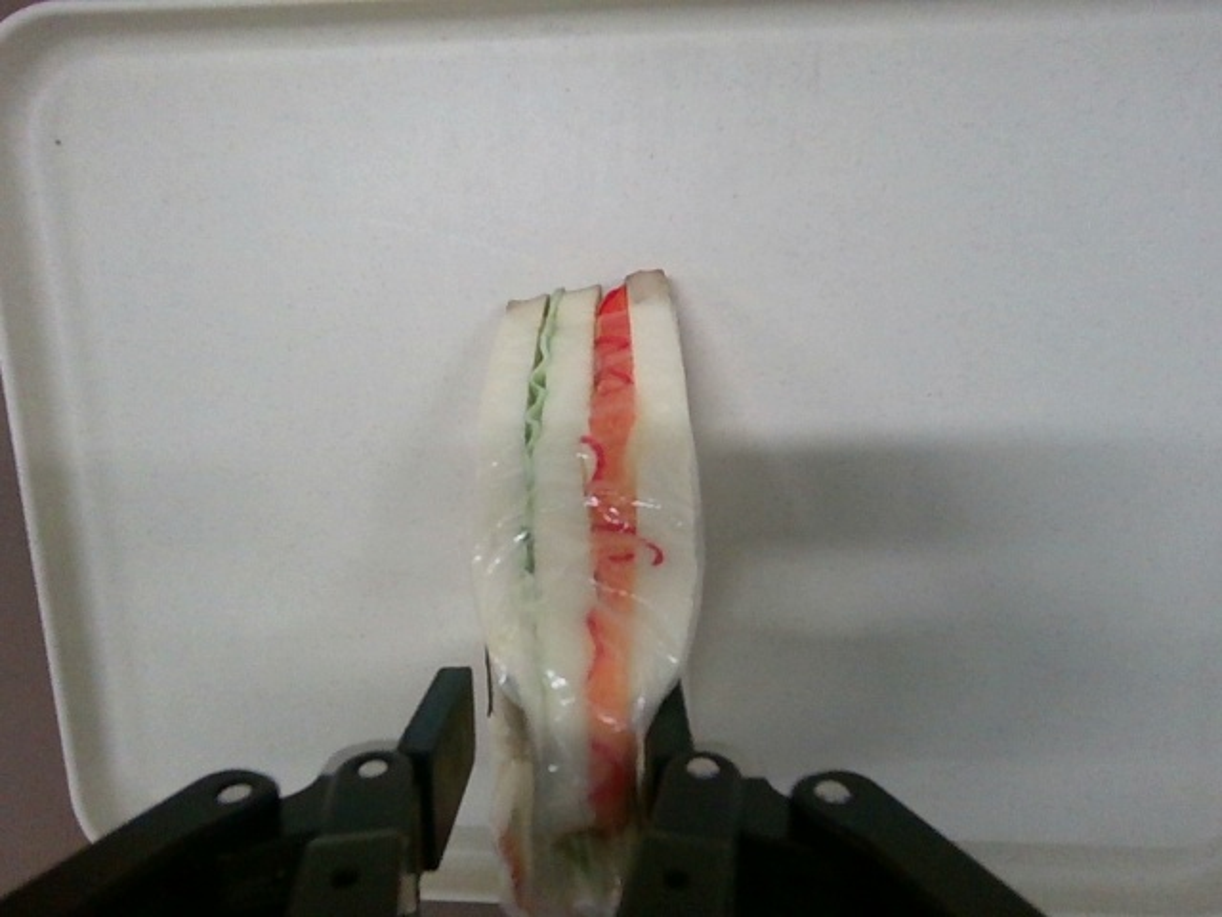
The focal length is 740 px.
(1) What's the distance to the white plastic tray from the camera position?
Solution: Depth: 7.9 inches.
